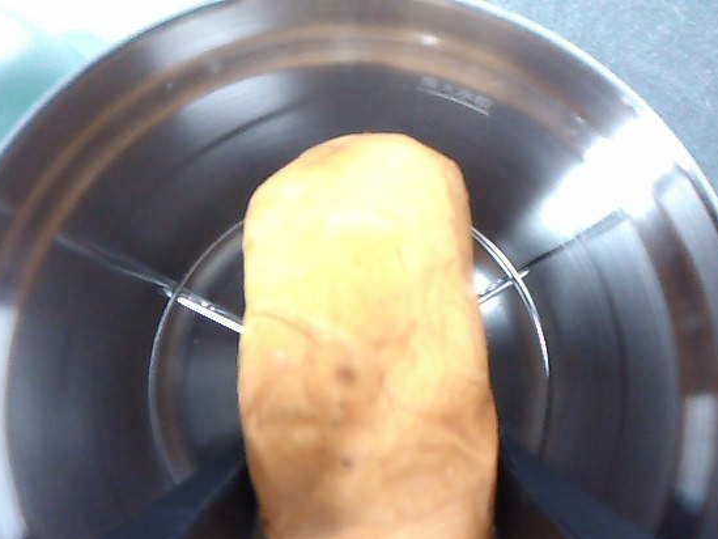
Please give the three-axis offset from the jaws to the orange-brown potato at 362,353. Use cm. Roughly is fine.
Left 0 cm, then up 3 cm, then back 2 cm
